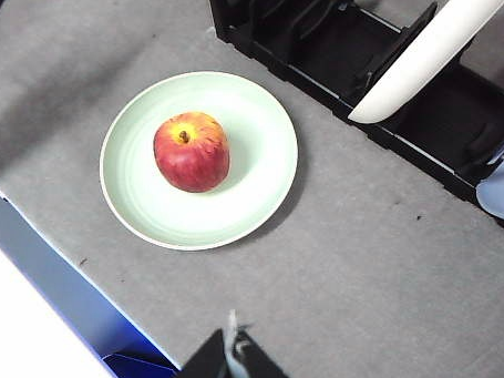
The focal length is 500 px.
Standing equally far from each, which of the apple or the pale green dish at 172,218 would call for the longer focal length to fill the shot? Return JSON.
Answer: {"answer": "the apple"}
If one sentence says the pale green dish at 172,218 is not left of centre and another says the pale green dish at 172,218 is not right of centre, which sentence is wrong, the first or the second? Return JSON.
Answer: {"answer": "the first"}
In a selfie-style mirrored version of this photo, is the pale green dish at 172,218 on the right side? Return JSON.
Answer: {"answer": "yes"}
